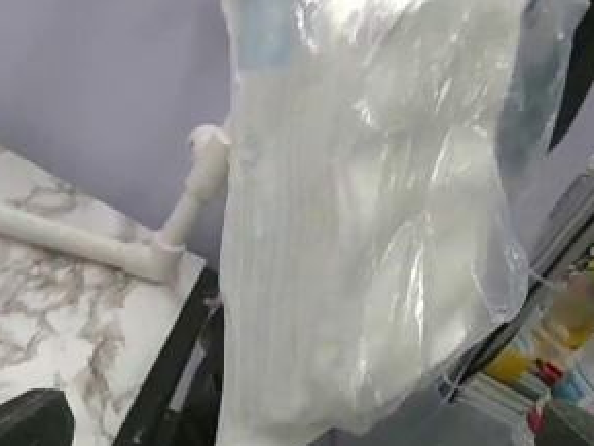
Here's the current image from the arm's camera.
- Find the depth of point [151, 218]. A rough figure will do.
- 936 mm.
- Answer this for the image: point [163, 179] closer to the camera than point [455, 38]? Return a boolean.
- False
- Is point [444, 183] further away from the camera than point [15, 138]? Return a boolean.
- False
